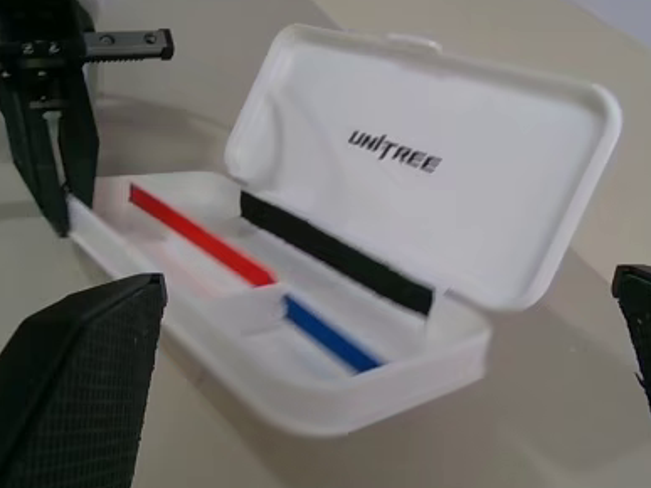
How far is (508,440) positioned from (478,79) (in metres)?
0.148

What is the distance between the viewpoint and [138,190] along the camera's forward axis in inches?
12.76

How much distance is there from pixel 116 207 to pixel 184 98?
134 millimetres

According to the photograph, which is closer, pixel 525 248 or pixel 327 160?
pixel 525 248

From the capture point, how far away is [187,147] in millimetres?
391

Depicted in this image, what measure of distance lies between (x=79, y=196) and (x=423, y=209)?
0.155 metres

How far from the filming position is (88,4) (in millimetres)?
292

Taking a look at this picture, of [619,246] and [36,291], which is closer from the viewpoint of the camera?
[36,291]

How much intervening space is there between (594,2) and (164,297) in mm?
796

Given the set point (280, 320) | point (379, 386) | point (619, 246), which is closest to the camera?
point (379, 386)

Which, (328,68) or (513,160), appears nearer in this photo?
(513,160)

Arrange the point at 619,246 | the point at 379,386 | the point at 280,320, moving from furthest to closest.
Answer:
1. the point at 619,246
2. the point at 280,320
3. the point at 379,386

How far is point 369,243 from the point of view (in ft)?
0.933

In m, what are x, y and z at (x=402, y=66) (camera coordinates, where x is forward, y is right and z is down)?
(0.291, 0.034, -0.078)

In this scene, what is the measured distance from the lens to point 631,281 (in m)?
0.097

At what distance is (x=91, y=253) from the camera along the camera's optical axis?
11.51 inches

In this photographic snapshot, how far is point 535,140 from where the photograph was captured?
9.62 inches

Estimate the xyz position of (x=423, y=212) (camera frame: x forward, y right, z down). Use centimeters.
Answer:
(27.1, 4.0, -1.3)

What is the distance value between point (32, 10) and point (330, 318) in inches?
7.05

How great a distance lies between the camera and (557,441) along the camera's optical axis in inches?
10.76

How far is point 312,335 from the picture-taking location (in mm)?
264

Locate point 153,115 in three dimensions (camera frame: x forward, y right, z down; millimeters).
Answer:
(411, -106, -80)

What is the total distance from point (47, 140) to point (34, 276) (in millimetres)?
61
